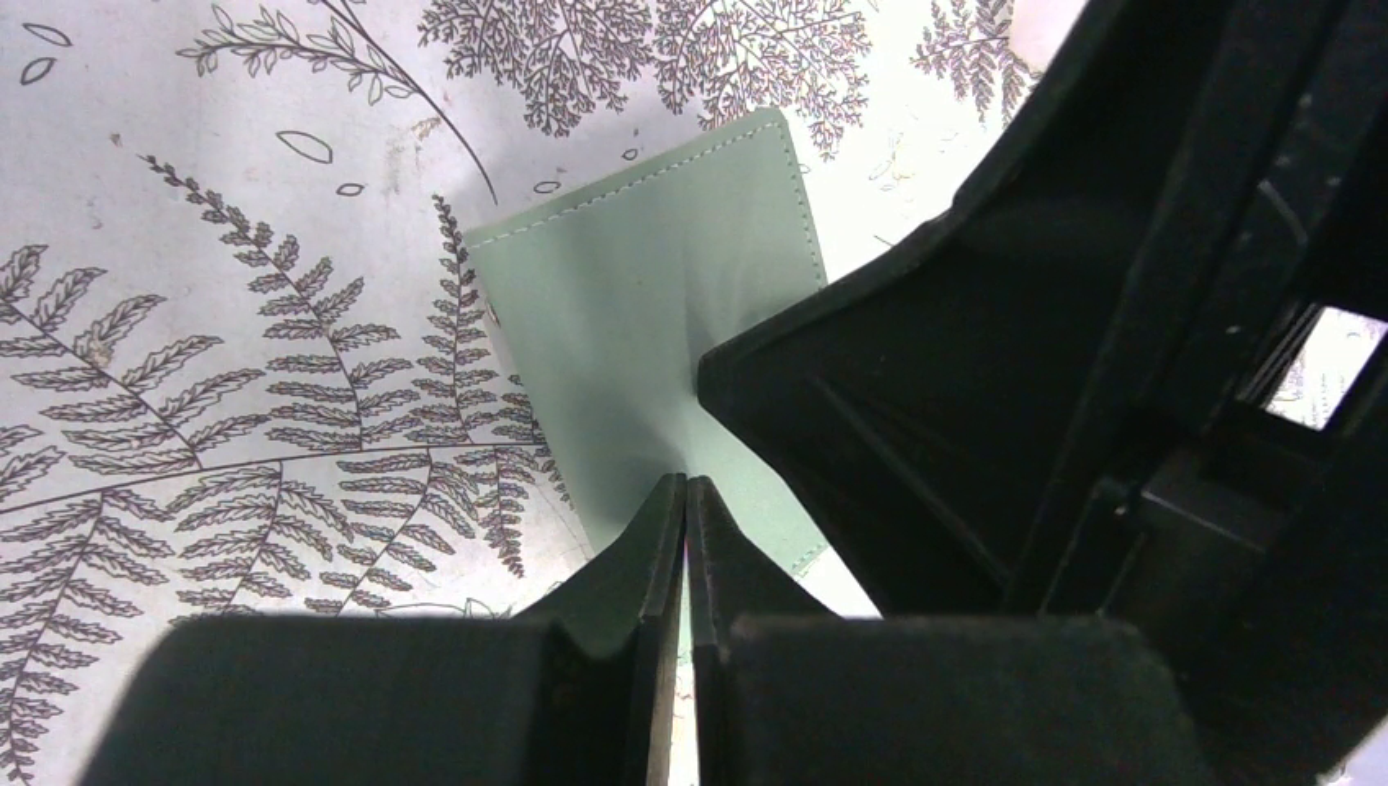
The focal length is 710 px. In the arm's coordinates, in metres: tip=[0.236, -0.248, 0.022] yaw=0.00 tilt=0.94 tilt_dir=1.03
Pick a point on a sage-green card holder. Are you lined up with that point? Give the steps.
Sage-green card holder: pixel (662, 257)
Where the gripper would land if lowered vertically: (687, 489)
Gap right in the image ≈ -0.006 m
Gap up in the image ≈ 0.047 m
Image right, in the arm's axes = (cos(yaw), sin(yaw)) = (cos(0.00), sin(0.00)) = (1.000, 0.000)
Image up, in the arm's axes = (-sin(yaw), cos(yaw)) = (0.000, 1.000)
Move = gap right * image right + gap up * image up = -0.006 * (1.000, 0.000) + 0.047 * (0.000, 1.000) = (-0.006, 0.047) m
New position = tip + move = (0.236, -0.248) + (-0.006, 0.047) = (0.230, -0.201) m
Length of the move = sqrt((-0.006)^2 + 0.047^2) = 0.047 m
Lined up (within 0.02 m)? 0.047 >= 0.02, so no
